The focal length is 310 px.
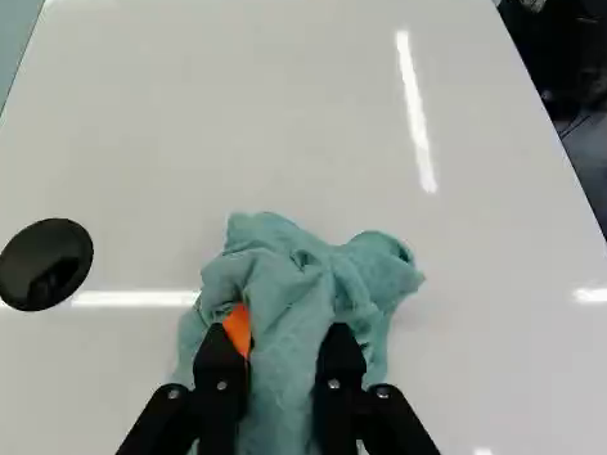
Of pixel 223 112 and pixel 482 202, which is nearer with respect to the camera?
pixel 482 202

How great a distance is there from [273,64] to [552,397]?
0.413 meters

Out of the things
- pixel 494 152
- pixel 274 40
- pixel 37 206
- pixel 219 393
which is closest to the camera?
pixel 219 393

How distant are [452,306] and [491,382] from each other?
6.1cm

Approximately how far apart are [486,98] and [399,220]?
188 mm

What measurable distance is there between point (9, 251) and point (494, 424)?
42.7cm

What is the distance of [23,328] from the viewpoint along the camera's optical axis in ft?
0.738

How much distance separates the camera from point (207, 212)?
0.287 m

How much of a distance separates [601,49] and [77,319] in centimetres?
173.8

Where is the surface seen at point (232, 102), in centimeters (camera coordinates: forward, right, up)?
(35.0, -8.0, 13.7)

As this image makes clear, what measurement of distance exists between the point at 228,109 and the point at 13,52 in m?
1.981

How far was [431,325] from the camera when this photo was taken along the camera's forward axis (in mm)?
251

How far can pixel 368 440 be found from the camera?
11.6cm

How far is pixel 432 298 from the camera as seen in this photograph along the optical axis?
261 millimetres

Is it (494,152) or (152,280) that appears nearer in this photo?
(152,280)

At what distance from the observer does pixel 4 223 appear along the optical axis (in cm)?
26.9

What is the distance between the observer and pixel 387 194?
0.306 m

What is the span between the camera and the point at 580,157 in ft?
4.452

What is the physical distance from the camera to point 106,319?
235 mm

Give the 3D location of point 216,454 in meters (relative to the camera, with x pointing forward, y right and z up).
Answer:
(0.091, -0.028, -0.074)

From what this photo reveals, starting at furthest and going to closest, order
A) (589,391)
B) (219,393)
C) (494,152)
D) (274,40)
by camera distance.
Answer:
(274,40)
(494,152)
(589,391)
(219,393)

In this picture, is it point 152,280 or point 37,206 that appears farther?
point 37,206

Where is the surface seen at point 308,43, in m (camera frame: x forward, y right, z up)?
(0.396, 0.003, 0.220)
